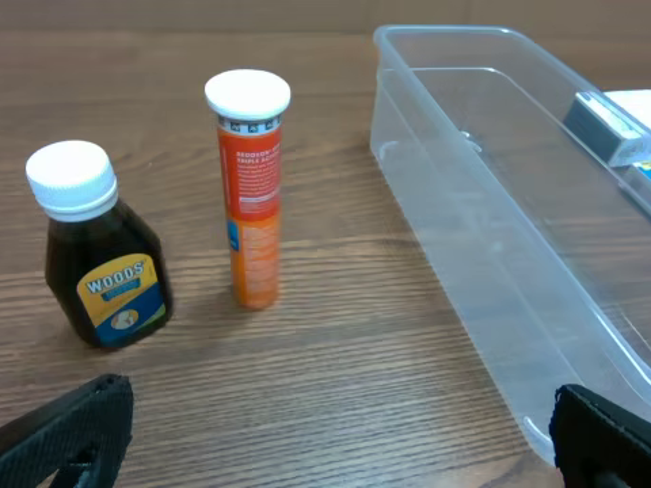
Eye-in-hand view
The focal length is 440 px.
<question>Taking the bottle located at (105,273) as reference, does the container located at (642,311) lie to the right or left of it in the picture?</question>
<answer>right</answer>
<question>Look at the container located at (642,311). Is the bottle farther from the camera than that, or closer?</question>
<answer>closer</answer>
